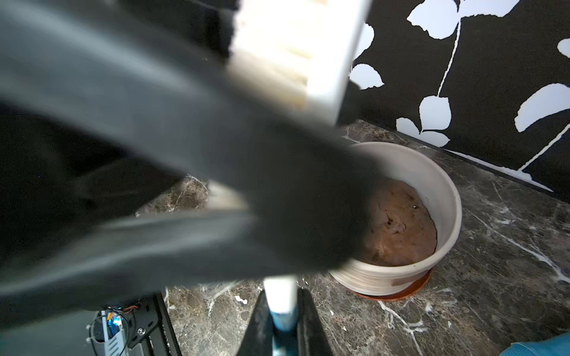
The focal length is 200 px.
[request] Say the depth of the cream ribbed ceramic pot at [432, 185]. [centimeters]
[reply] 30.5 centimetres
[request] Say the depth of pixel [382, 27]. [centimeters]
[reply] 46.8 centimetres
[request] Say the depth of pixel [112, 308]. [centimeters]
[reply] 45.5 centimetres
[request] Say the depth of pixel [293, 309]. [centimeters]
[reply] 7.2 centimetres
